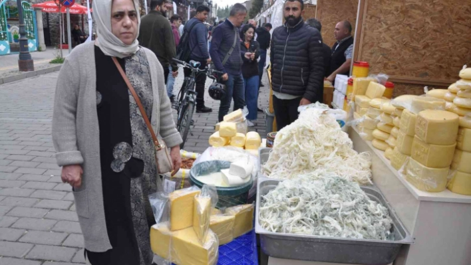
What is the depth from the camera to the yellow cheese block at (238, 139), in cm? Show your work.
Opposite edges: (230, 139), (245, 142)
Real size across the line of sight ≈ 14.8 cm
Apparent size = √((245 − 230)² + (142 − 139)²) = 15 px
Focal length ≈ 370 px
Depth = focal length × real size ÷ apparent size = 370 × 14.8 ÷ 15 = 365.1 cm
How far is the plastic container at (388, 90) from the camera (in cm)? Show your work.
Opposite edges: (390, 81), (386, 98)
Real size across the line of sight ≈ 15.5 cm
Apparent size = √((390 − 386)² + (98 − 81)²) = 17 px
Depth = focal length × real size ÷ apparent size = 370 × 15.5 ÷ 17 = 337.4 cm
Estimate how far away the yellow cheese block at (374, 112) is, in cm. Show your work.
Opposite edges: (366, 113), (380, 113)
Real size across the line of sight ≈ 10.7 cm
Apparent size = 380 − 366 = 14 px
Depth = focal length × real size ÷ apparent size = 370 × 10.7 ÷ 14 = 282.8 cm
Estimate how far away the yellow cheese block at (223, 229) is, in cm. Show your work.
Opposite edges: (222, 214), (222, 244)
Real size across the line of sight ≈ 19.3 cm
Apparent size = 244 − 214 = 30 px
Depth = focal length × real size ÷ apparent size = 370 × 19.3 ÷ 30 = 238.0 cm
